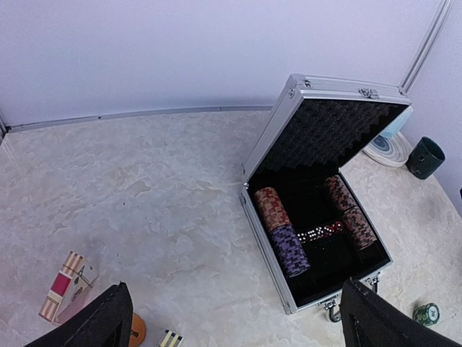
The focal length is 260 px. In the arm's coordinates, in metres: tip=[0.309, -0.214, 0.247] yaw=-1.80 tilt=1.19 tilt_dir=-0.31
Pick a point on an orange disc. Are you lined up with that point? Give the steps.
Orange disc: pixel (138, 327)
Spot straight below the gripper: (198, 340)
Gap right in the image ~ -0.076 m
Gap up in the image ~ 0.010 m
Image right, in the arm's axes = (cos(yaw), sin(yaw)) = (cos(-1.80), sin(-1.80)) = (-0.227, -0.974)
Image up, in the arm's axes = (-sin(yaw), cos(yaw)) = (0.974, -0.227)
Move = gap right * image right + gap up * image up = -0.076 * (-0.227, -0.974) + 0.010 * (0.974, -0.227) = (0.027, 0.072) m
New position = tip + move = (0.309, -0.214) + (0.027, 0.072) = (0.336, -0.142) m
Distance to move = sqrt(0.027**2 + 0.072**2) = 0.077 m
Lined up (within 0.02 m)? 0.077 >= 0.02, so no
